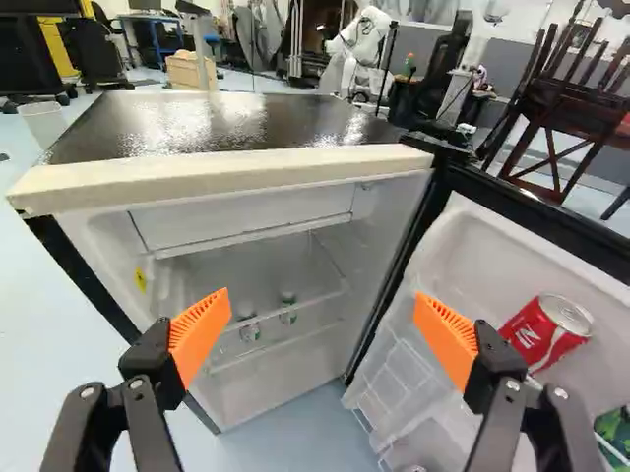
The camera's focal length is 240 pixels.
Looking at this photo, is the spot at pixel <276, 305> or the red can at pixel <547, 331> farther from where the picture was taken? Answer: The spot at pixel <276, 305>
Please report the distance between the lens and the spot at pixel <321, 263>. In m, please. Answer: 0.75 meters
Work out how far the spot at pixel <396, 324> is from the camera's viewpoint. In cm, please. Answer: 42 centimeters
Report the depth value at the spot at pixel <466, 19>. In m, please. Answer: 1.75 meters
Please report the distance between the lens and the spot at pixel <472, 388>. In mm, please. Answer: 114 millimeters
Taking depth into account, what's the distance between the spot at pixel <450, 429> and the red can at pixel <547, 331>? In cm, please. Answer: 29 centimeters
